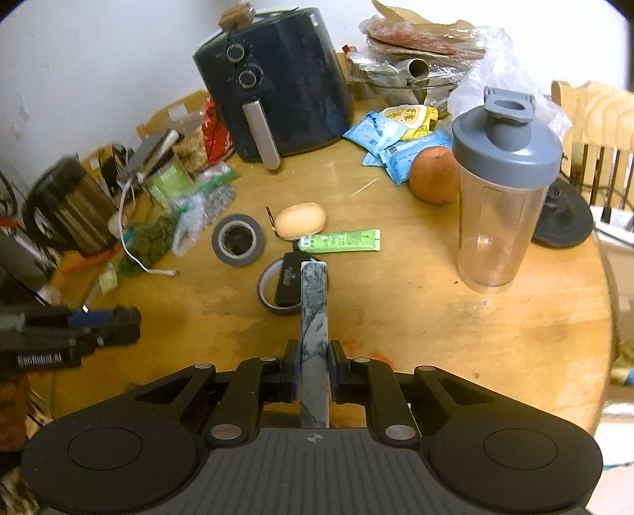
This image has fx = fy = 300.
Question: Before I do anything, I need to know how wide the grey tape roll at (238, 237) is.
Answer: Approximately 7.2 cm.

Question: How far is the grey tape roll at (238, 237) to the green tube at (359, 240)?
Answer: Approximately 17.0 cm.

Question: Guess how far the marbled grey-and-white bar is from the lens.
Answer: Approximately 12.5 cm.

